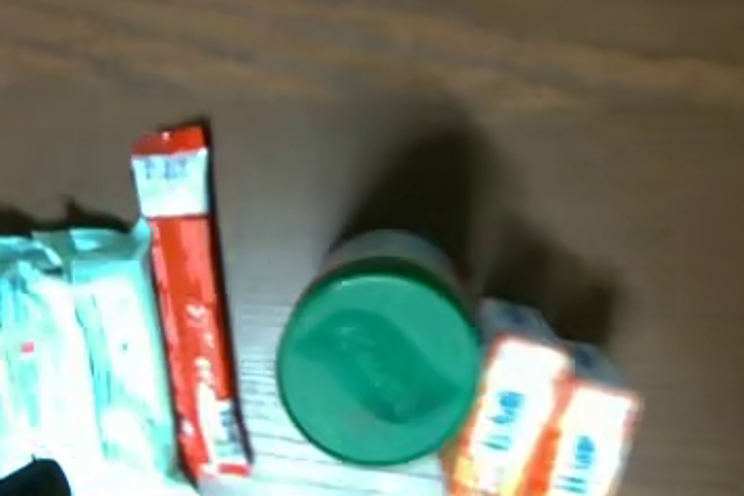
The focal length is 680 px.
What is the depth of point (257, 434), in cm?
31.0
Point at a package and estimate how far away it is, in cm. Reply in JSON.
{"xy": [59, 288], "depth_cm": 27.3}
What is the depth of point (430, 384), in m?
0.210
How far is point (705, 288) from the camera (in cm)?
29.1
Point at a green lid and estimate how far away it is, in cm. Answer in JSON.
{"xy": [378, 349], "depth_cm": 20.9}
